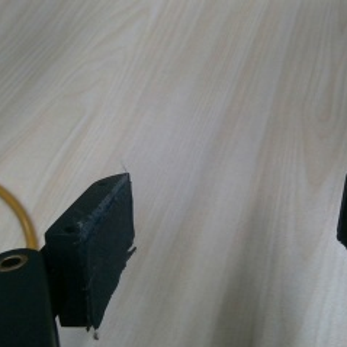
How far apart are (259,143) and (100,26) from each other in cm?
17.7

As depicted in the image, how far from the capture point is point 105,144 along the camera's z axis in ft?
0.691

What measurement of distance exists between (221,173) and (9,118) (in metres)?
0.154

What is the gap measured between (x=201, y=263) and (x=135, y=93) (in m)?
0.132

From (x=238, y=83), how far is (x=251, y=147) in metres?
0.058

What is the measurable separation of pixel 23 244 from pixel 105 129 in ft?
0.280

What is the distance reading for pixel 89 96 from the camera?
235mm

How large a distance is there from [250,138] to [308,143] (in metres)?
0.037

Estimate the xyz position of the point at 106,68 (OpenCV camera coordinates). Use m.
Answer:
(-0.051, -0.081, 0.248)

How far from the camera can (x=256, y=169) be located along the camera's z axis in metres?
0.189

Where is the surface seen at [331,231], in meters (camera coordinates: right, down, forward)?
(0.087, 0.032, 0.163)

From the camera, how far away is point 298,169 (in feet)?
0.609

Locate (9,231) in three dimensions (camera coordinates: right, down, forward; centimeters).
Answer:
(-9.1, 3.3, 18.6)

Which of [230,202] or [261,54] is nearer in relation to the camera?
[230,202]

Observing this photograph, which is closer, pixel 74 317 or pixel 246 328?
pixel 74 317

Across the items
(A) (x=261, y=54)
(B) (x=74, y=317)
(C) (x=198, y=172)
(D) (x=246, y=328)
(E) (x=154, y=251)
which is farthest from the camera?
(A) (x=261, y=54)

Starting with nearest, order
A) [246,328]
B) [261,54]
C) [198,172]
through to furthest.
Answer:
[246,328] → [198,172] → [261,54]

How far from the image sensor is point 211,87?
22.7cm

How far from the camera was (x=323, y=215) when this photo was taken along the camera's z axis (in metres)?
0.169

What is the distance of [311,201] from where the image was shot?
17.4 centimetres

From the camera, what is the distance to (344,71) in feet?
0.732

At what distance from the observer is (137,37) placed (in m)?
0.266

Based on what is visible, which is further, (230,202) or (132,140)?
(132,140)
